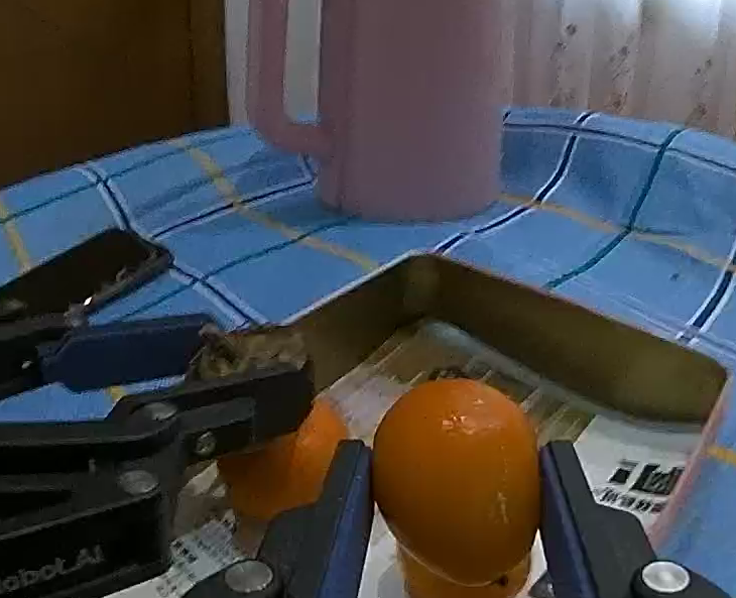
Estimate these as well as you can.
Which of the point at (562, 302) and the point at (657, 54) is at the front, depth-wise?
The point at (562, 302)
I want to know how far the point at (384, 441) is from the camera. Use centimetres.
11.8 centimetres
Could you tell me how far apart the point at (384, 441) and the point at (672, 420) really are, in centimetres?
15.8 centimetres
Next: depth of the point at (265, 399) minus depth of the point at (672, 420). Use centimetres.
-7.2 centimetres
